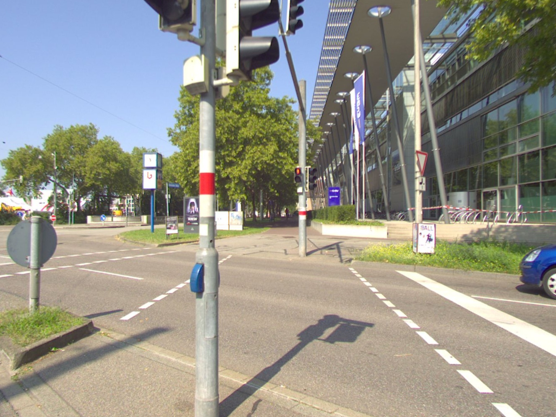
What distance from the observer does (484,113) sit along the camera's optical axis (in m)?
33.3

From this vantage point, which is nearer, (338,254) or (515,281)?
(515,281)

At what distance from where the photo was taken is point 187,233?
27187 millimetres

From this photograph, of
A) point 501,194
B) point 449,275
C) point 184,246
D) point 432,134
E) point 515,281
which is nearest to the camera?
point 515,281

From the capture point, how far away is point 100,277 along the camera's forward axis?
10.1 m

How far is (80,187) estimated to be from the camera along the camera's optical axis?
244ft

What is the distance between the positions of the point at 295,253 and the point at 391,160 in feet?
142

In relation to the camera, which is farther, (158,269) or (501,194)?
(501,194)

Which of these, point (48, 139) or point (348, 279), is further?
point (48, 139)

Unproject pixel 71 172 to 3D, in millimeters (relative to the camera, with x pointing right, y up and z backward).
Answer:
(-39142, 6714, -77792)

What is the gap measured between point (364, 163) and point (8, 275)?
2234cm

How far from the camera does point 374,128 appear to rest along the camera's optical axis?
42.1 m

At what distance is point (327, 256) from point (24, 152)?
64327mm

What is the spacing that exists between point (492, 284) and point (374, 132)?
33842 mm

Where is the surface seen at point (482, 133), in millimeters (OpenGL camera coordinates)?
(16346, 5872, -34256)

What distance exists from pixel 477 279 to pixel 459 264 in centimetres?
72

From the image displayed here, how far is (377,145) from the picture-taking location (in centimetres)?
4210

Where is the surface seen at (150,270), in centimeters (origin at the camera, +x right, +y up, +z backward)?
(-354, -168, -1145)

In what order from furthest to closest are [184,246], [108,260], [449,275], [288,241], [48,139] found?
[48,139]
[288,241]
[184,246]
[108,260]
[449,275]

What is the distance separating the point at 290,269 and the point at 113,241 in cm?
1601

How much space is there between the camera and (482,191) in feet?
111

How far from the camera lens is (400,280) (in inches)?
404

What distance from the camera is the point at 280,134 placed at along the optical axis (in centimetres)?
3885
